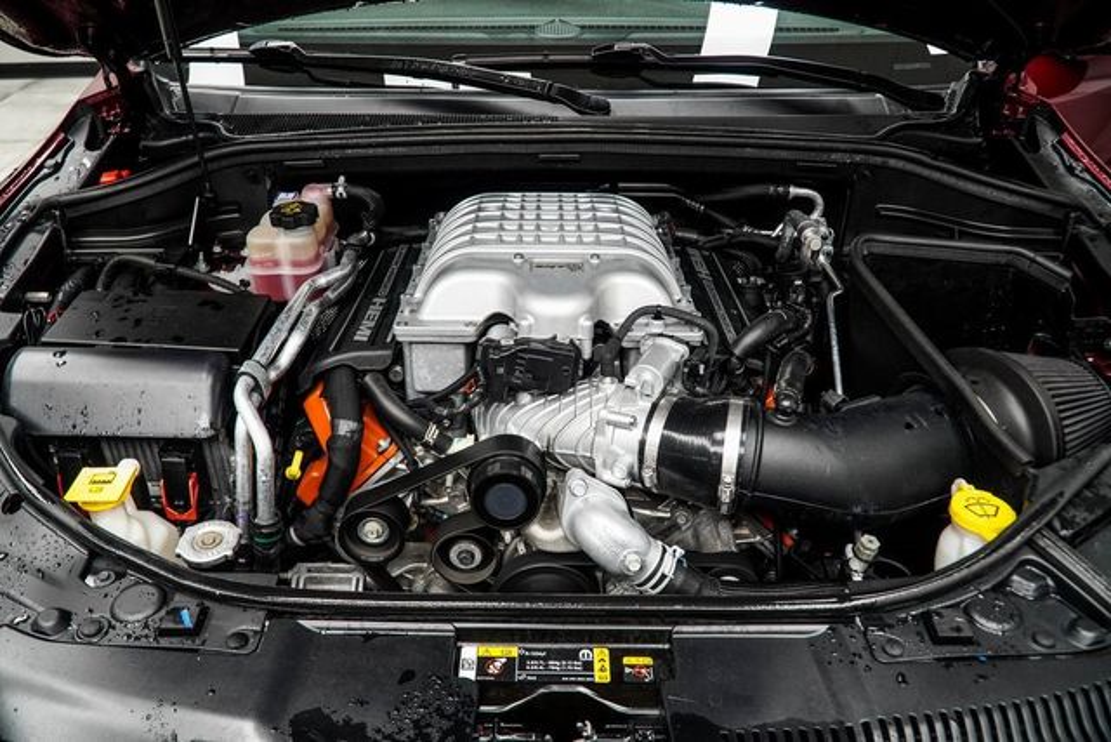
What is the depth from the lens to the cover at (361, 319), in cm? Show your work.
Edge pixels: (385, 249), (310, 389)
Physical span parallel to the image plane ≈ 23.6 cm
Apparent span = √((385 − 310)² + (389 − 249)²) = 159 px
Focal length ≈ 830 px
Distance from the camera = focal length × physical span ÷ apparent span = 830 × 23.6 ÷ 159 = 123.2 cm
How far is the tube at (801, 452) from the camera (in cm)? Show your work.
Edge pixels: (638, 460), (966, 454)
Physical span parallel to the image plane ≈ 40.4 cm
Apparent span = √((966 − 638)² + (460 − 454)²) = 328 px
Distance from the camera = focal length × physical span ÷ apparent span = 830 × 40.4 ÷ 328 = 102.2 cm
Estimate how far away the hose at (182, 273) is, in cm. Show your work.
Edge pixels: (97, 280), (244, 286)
Physical span parallel to the image plane ≈ 20.0 cm
Apparent span = √((244 − 97)² + (286 − 280)²) = 147 px
Distance from the camera = focal length × physical span ÷ apparent span = 830 × 20.0 ÷ 147 = 112.9 cm
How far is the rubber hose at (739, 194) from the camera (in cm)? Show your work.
Edge pixels: (700, 200), (791, 188)
Physical span parallel to the image plane ≈ 15.1 cm
Apparent span = √((791 − 700)² + (200 − 188)²) = 92 px
Distance from the camera = focal length × physical span ÷ apparent span = 830 × 15.1 ÷ 92 = 136.2 cm
